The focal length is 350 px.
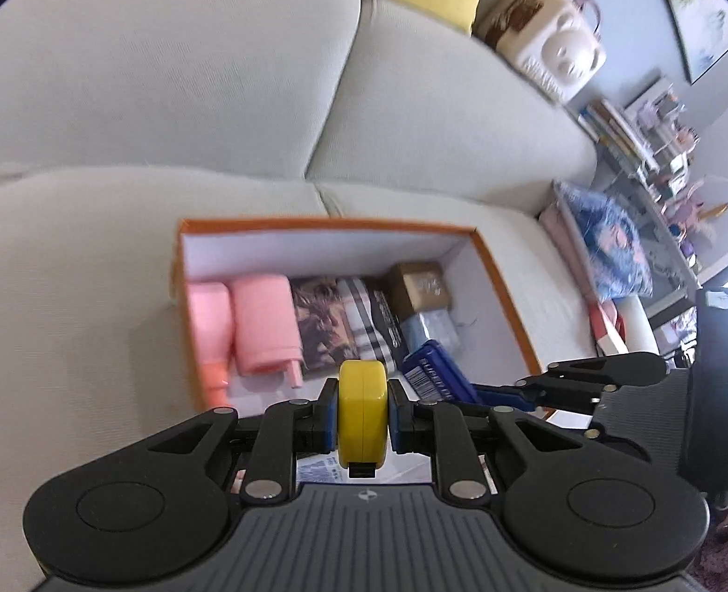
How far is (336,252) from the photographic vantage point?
0.29m

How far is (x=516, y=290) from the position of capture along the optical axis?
543mm

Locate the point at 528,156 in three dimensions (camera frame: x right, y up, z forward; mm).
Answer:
(335, 290, 633)

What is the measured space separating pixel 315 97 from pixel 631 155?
34.96 inches

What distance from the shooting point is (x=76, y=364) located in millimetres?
205

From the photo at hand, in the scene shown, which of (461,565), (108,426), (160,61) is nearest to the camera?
(461,565)

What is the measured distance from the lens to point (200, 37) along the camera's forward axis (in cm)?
27.6

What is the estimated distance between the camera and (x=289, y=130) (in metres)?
0.41

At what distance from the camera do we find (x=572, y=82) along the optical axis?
545 millimetres

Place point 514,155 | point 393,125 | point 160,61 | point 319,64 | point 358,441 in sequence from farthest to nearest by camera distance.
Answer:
point 514,155 → point 393,125 → point 319,64 → point 160,61 → point 358,441

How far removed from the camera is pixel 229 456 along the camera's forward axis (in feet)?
0.26

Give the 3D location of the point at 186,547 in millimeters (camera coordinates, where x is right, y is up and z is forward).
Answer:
(-29, -40, 41)

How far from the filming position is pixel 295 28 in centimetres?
32.0

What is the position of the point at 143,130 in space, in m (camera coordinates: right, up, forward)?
(-0.254, 0.193, 0.317)

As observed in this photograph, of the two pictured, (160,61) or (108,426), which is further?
(160,61)

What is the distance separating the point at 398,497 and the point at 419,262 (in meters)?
0.31

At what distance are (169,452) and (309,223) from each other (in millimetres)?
189

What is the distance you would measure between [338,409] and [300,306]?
0.18 m

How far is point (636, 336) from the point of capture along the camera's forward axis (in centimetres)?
69.1

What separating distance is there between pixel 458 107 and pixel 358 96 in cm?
17.6

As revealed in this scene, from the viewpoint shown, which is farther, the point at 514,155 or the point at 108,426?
the point at 514,155

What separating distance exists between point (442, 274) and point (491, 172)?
364 mm

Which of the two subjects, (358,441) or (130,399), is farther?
(130,399)
